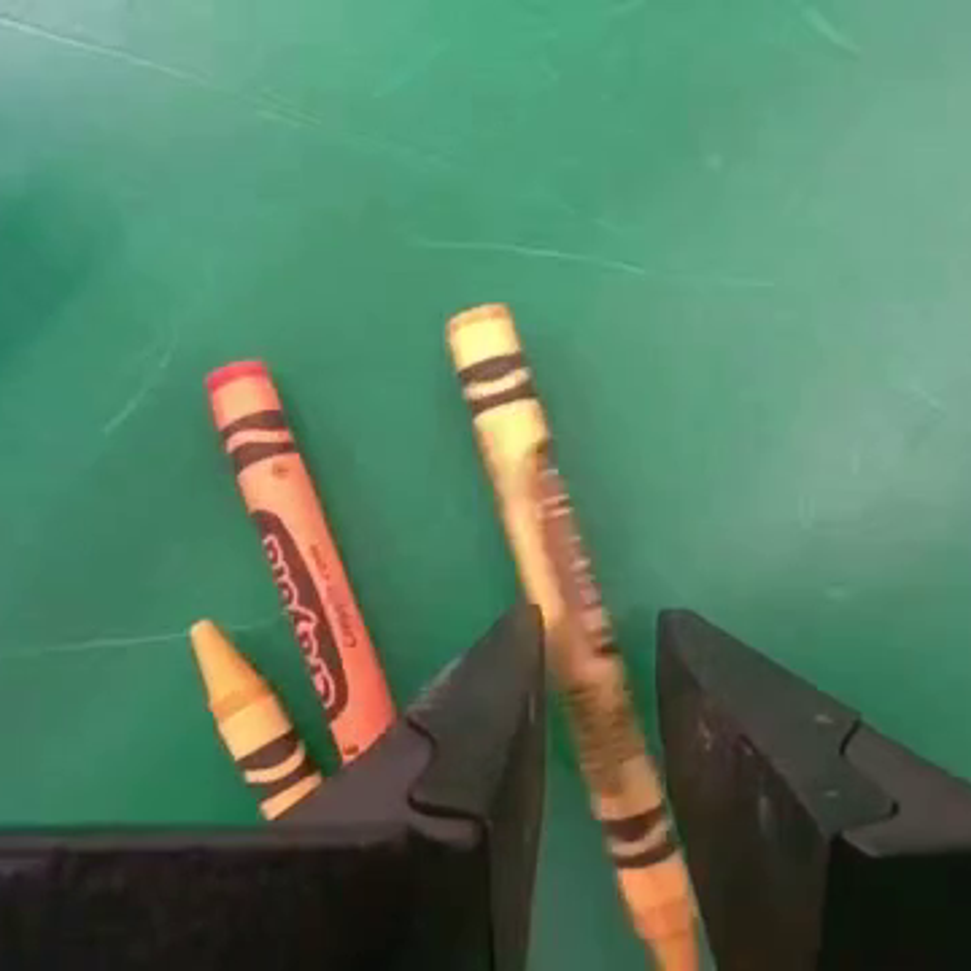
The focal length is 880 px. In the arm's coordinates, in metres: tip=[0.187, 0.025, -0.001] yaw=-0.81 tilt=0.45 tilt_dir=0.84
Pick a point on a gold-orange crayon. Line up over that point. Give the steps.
Gold-orange crayon: at (556, 583)
Where the gripper would land: (602, 643)
Gap right in the image ≈ -0.006 m
Gap up in the image ≈ 0.008 m
Image right, in the arm's axes = (cos(yaw), sin(yaw)) = (cos(-0.81), sin(-0.81)) = (0.689, -0.724)
Image up, in the arm's axes = (-sin(yaw), cos(yaw)) = (0.724, 0.689)
Move = gap right * image right + gap up * image up = -0.006 * (0.689, -0.724) + 0.008 * (0.724, 0.689) = (0.002, 0.010) m
Target = tip + move = (0.187, 0.025) + (0.002, 0.010) = (0.189, 0.035) m
Length of the move = sqrt(0.002^2 + 0.010^2) = 0.010 m
Already lined up (within 0.02 m)? 0.010 < 0.02, so yes
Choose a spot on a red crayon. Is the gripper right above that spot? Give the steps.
Red crayon: at (292, 551)
Where the gripper would land: (602, 643)
Gap right in the image ≈ -0.041 m
Gap up in the image ≈ 0.012 m
Image right, in the arm's axes = (cos(yaw), sin(yaw)) = (cos(-0.81), sin(-0.81)) = (0.689, -0.724)
Image up, in the arm's axes = (-sin(yaw), cos(yaw)) = (0.724, 0.689)
Move = gap right * image right + gap up * image up = -0.041 * (0.689, -0.724) + 0.012 * (0.724, 0.689) = (-0.020, 0.038) m
Target = tip + move = (0.187, 0.025) + (-0.020, 0.038) = (0.167, 0.063) m
Length of the move = sqrt((-0.020)^2 + 0.038^2) = 0.043 m
Lined up (within 0.02 m)? 0.043 >= 0.02, so no
